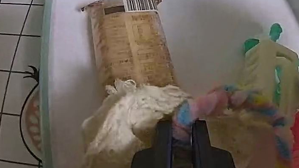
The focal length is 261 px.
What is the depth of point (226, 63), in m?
0.187
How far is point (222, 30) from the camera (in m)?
0.202
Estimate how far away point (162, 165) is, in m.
0.084
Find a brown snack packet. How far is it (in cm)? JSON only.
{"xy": [132, 42], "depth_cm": 14.6}
